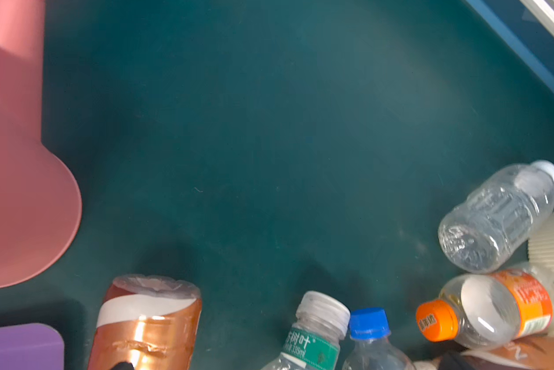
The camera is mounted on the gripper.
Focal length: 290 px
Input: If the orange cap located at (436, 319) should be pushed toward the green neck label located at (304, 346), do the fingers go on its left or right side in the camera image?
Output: right
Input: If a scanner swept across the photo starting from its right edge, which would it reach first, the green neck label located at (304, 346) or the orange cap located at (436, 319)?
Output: the orange cap
